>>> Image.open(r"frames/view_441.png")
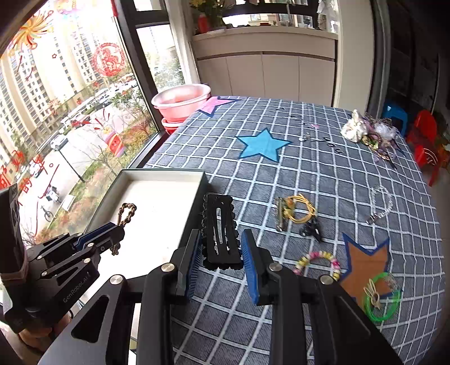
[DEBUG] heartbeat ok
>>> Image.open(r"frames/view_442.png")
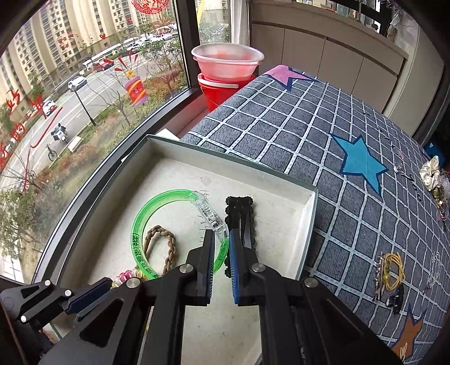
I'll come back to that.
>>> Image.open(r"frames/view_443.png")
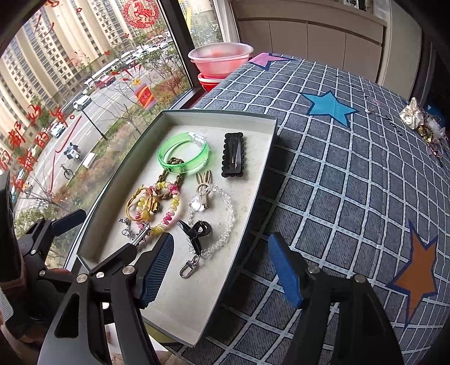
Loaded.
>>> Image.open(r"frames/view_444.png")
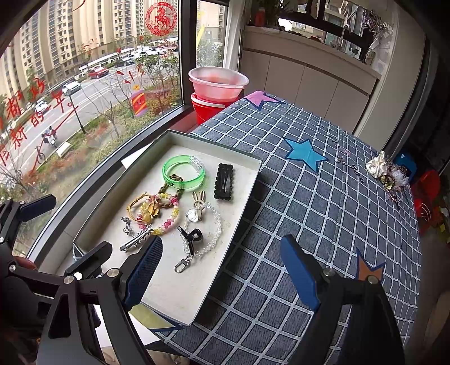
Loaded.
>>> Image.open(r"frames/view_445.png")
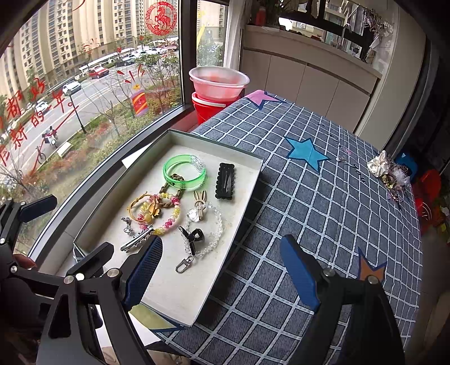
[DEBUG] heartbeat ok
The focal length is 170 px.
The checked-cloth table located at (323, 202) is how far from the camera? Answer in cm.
29.3

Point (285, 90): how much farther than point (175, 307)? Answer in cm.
102.4

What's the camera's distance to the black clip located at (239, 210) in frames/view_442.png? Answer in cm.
16.8

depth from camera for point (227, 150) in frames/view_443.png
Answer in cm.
23.6

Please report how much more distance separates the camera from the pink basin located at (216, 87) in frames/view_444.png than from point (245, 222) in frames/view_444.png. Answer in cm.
61.9

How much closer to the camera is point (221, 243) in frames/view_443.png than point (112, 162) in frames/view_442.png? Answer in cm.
55.3

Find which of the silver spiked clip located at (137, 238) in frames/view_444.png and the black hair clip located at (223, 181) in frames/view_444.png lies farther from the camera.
black hair clip

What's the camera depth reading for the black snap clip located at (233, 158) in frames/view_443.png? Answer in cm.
22.6

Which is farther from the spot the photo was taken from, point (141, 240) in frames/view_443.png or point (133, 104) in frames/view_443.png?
point (133, 104) in frames/view_443.png

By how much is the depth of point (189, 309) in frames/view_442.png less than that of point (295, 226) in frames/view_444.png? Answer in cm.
13.5

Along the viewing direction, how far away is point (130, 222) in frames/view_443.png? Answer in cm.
21.9

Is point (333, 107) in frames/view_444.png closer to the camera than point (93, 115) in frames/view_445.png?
no

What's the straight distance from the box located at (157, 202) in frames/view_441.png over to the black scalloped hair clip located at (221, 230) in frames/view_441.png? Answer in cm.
21.4

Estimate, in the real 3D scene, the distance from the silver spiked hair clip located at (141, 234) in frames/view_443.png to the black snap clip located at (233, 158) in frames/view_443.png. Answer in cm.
15.4

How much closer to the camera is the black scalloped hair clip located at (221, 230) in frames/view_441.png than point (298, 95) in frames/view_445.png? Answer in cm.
104.2

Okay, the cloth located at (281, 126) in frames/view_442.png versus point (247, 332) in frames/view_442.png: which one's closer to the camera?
point (247, 332) in frames/view_442.png

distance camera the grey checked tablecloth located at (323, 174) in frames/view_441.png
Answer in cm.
28.1

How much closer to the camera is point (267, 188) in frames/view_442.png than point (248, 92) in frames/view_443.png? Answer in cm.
13.9

